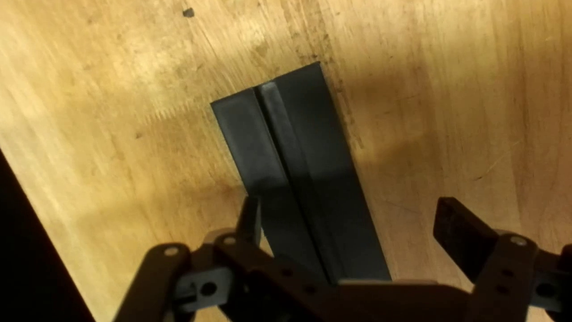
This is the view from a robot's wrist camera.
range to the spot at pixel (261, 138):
0.174 m
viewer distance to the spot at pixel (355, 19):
0.172 m
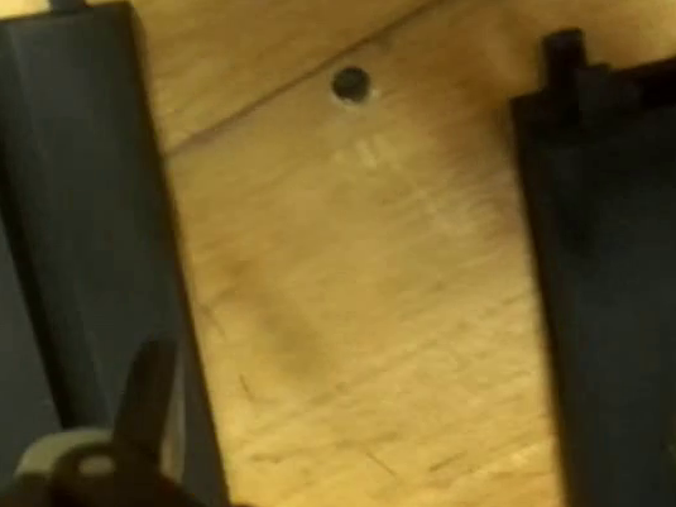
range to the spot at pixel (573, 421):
0.239 m
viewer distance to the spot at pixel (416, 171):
0.231 m
